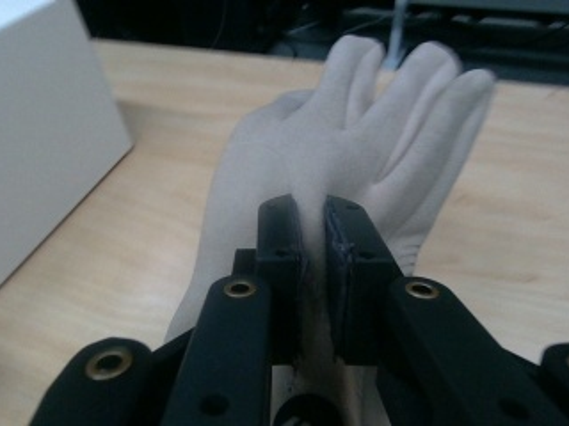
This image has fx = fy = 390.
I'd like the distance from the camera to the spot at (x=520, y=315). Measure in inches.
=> 9.5 inches
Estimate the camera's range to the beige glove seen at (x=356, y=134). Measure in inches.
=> 4.7 inches
